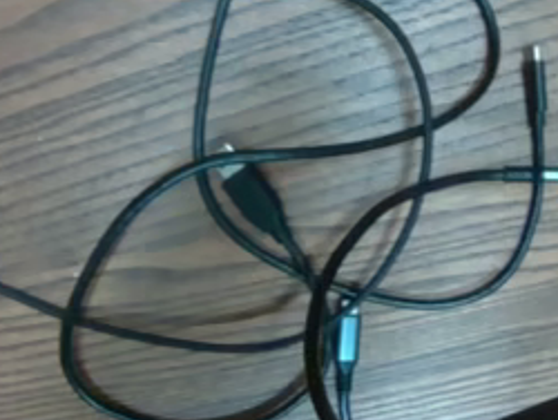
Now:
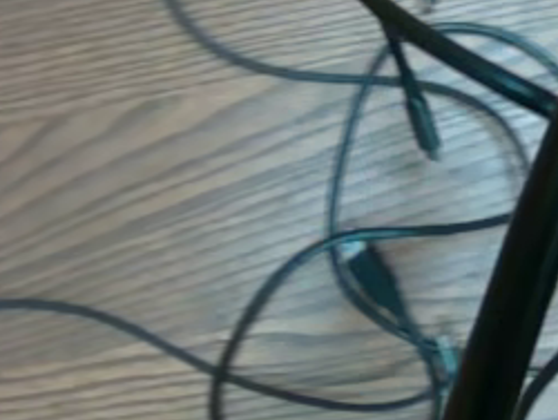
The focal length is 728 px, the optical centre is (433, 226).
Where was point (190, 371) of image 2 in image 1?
[33, 315]
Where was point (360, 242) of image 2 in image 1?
[238, 165]
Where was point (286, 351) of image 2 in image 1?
[149, 289]
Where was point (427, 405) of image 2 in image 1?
[311, 341]
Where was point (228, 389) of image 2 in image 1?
[82, 333]
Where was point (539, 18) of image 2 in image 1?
out of view
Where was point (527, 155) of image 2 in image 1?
[421, 65]
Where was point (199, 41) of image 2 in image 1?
out of view
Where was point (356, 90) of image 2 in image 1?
out of view
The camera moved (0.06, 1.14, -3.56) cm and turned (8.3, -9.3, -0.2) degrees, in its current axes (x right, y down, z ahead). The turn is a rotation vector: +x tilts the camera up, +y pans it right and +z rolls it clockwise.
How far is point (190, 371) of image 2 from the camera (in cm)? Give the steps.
Match in image 1: (33, 315)
Lens distortion: small
Without the rotation = (33, 315) rotated by (-8.3, 9.3, 0.2) degrees = (167, 413)
Shift in y = 413 - 371 = 42 px
Pixels from centre = 413 - 226 = 187 px
Depth = (focal length × move down - pixels from centre × move ahead) / shift = (728 × 1.14 - 187 × (-3.56)) / 42 = (829.92 - (-665.72)) / 42 = 1495.64 / 42 = 35.6 cm
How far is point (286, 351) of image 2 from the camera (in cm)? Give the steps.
Match in image 1: (149, 289)
Lens distortion: small
Without the rotation = (149, 289) rotated by (-8.3, 9.3, 0.2) degrees = (273, 391)
Shift in y = 391 - 351 = 40 px
Pixels from centre = 391 - 226 = 165 px
Depth = (focal length × move down - pixels from centre × move ahead) / shift = (728 × 1.14 - 165 × (-3.56)) / 40 = (829.92 - (-587.4)) / 40 = 1417.32 / 40 = 35.4 cm
